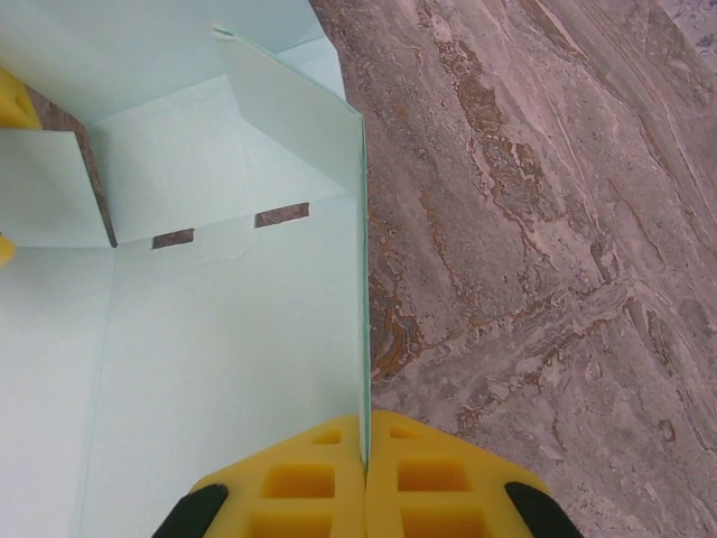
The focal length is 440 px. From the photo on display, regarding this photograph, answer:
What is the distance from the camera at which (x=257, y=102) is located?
0.144 m

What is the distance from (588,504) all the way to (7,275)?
0.919 feet

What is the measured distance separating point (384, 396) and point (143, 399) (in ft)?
0.327

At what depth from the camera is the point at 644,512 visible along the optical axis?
0.771 feet

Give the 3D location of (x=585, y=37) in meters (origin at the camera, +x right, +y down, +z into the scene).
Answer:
(0.154, -0.159, 0.296)

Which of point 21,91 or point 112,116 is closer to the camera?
point 21,91

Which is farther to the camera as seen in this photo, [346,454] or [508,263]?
[508,263]

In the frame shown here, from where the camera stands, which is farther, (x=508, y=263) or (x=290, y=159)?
(x=508, y=263)

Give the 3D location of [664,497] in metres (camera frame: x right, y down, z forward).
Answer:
(0.170, 0.127, 0.242)

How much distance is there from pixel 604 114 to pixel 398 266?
191 mm

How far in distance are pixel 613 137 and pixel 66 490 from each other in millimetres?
340

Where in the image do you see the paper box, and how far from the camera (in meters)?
(202,336), 0.143 meters

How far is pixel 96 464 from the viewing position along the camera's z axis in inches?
5.68

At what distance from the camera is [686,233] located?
0.292 metres

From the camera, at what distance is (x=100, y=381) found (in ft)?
0.503

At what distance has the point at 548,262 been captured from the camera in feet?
0.807

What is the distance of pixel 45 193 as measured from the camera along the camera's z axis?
15.2 cm

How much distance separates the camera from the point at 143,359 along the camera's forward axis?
5.88 inches
